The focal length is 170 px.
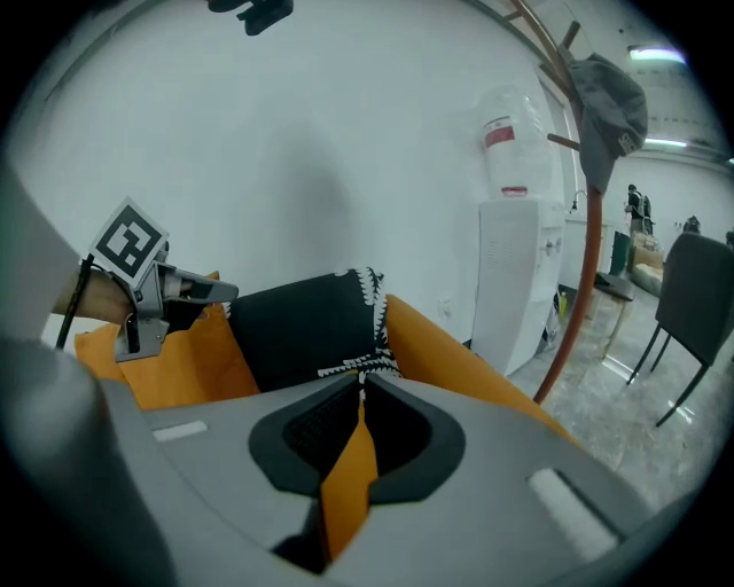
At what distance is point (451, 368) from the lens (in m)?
0.28

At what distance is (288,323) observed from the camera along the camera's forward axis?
0.48 meters

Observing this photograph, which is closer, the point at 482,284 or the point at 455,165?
the point at 455,165

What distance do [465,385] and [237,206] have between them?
0.70 meters

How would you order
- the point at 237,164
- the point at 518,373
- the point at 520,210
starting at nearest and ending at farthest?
the point at 237,164, the point at 520,210, the point at 518,373

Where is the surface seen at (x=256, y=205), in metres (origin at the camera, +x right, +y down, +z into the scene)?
(-0.328, -0.251, 0.435)

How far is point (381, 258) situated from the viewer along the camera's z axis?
600 millimetres

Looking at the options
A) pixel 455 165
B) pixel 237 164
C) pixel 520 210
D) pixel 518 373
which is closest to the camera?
pixel 237 164

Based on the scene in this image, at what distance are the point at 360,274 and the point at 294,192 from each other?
32.6 cm

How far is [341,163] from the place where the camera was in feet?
1.53

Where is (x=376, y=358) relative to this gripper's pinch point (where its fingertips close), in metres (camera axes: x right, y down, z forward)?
(0.039, 0.162, 0.419)

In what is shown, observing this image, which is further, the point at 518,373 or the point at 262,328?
the point at 518,373

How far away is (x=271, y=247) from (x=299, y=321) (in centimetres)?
24.5

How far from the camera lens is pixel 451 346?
0.32m

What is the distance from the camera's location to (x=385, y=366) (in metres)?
0.50

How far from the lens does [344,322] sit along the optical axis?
51.8cm

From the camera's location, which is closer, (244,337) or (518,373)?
(244,337)

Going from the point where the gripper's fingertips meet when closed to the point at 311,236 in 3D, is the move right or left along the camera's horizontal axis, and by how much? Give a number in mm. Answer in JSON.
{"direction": "left", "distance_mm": 164}

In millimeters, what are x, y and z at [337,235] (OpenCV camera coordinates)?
(-92, -174, 533)

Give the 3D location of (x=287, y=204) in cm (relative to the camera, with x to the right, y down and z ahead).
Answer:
(-23.7, -25.6, 46.1)

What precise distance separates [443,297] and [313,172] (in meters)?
0.70

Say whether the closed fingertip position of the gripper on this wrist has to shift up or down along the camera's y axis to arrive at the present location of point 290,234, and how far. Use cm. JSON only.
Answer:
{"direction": "up", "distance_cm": 22.3}

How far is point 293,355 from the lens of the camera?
0.49m

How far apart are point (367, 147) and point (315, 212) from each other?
27.7cm

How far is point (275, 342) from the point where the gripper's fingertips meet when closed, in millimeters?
466

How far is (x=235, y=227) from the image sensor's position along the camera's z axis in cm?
43.4

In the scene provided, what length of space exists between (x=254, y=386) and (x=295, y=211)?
531 mm
